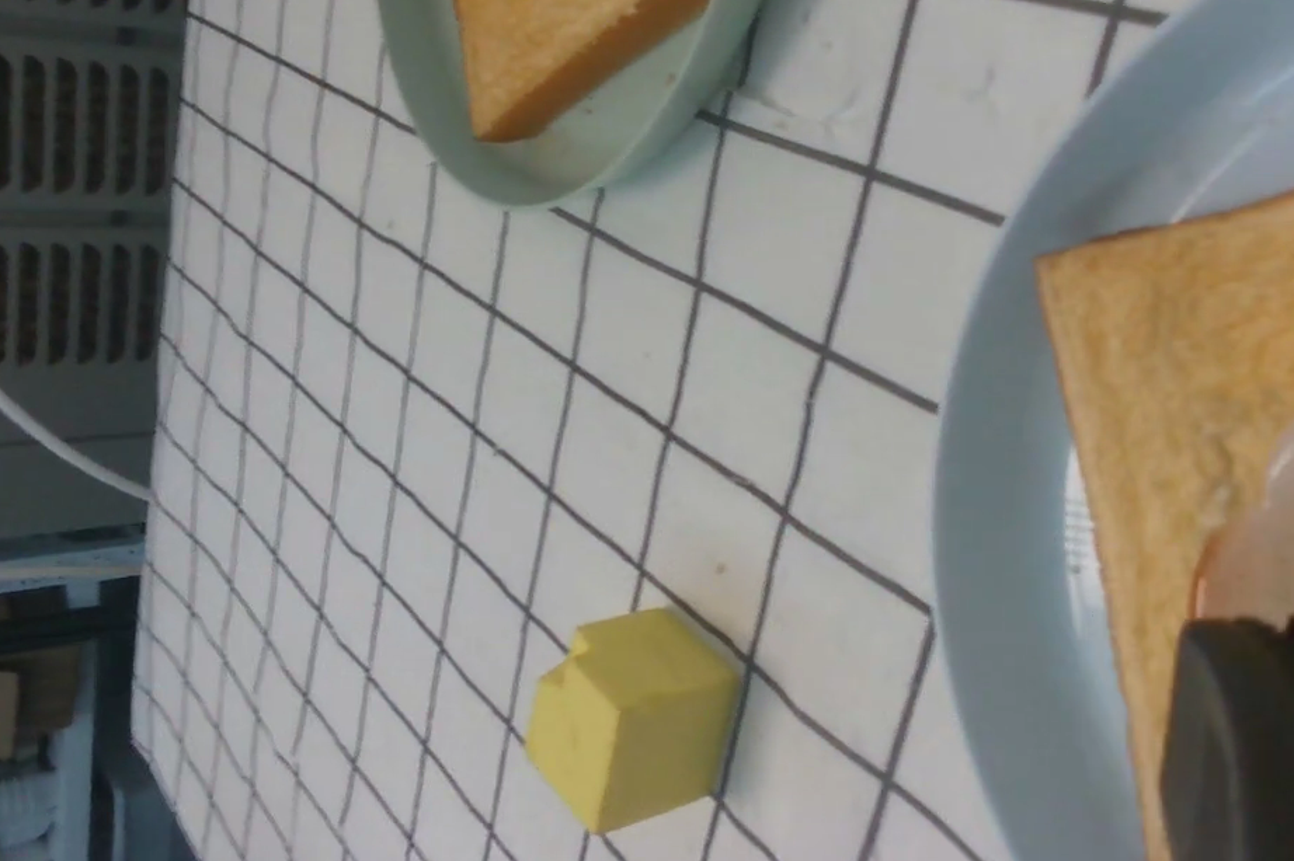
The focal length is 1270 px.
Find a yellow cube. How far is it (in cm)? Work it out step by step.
Location: (632, 710)
Edge pixels: (560, 794), (708, 647)
Size in pixels = sqrt((708 - 560)**2 + (794 - 647)**2) = 209 px
Actual size ~ 5.0 cm
Distance from the camera = focal length * actual size / size in pixels = 1270 * 5.0 / 209 = 30.4 cm
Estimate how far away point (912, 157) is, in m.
0.26
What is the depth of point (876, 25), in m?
0.26
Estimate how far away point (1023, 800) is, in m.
0.22
